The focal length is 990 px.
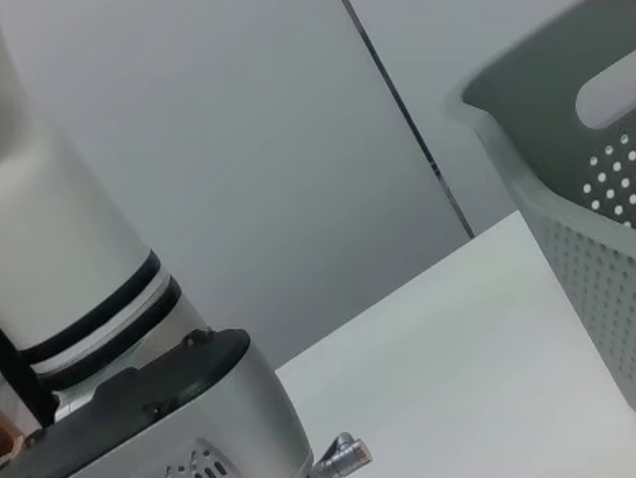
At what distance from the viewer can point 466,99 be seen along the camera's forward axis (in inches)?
18.83

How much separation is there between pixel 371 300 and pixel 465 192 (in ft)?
0.431

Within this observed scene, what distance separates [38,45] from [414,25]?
0.318 m

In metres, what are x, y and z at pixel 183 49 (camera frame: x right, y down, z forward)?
(-0.112, -0.158, 0.826)

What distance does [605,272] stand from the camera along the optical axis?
0.407 m

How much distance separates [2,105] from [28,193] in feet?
0.113

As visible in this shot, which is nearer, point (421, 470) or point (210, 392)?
point (210, 392)

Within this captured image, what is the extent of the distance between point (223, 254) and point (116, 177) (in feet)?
0.384

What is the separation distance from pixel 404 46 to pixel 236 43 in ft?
0.487

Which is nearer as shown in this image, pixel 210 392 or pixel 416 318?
pixel 210 392

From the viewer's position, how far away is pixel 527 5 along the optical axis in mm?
874

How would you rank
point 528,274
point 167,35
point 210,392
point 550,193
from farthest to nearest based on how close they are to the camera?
point 167,35, point 528,274, point 550,193, point 210,392

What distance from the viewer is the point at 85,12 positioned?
79.7cm

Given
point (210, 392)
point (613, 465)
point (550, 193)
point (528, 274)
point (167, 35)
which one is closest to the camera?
point (210, 392)

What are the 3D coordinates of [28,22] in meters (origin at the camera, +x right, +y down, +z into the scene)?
(-0.231, -0.173, 0.787)

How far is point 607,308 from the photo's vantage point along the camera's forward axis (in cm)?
43.6

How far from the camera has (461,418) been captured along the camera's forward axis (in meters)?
0.602

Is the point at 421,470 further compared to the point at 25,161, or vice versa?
the point at 421,470

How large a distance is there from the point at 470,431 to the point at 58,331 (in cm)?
31.0

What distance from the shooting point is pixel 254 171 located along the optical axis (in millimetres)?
867

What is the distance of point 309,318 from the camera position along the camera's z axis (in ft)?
2.991

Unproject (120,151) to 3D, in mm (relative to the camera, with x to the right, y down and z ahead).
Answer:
(-167, -74, 832)

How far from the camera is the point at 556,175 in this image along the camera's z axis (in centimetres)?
52.0
